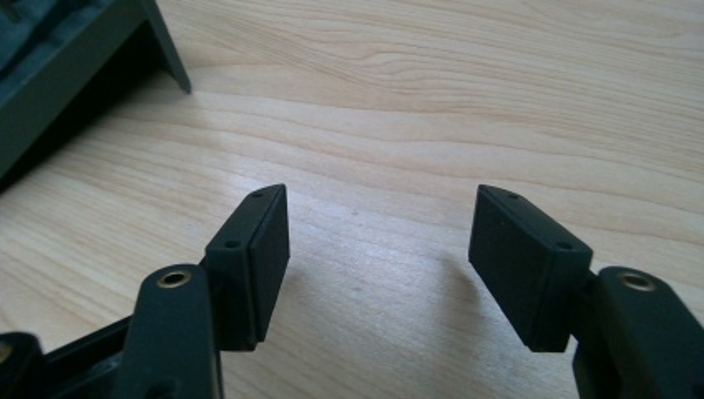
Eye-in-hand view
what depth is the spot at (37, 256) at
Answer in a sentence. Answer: From the viewpoint of this photo, the spot at (37, 256) is 11.3 centimeters away.
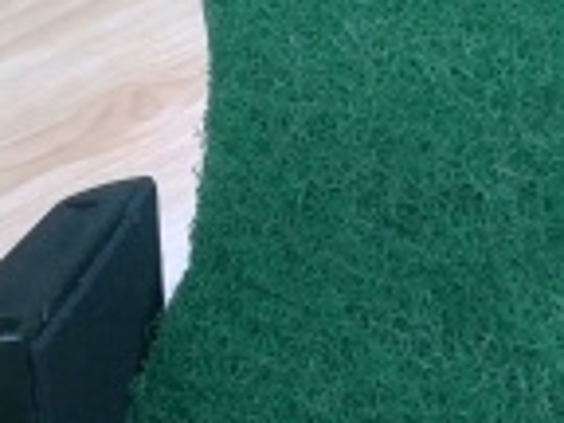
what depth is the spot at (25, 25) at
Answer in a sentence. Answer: From the viewpoint of this photo, the spot at (25, 25) is 34.2 centimeters away.
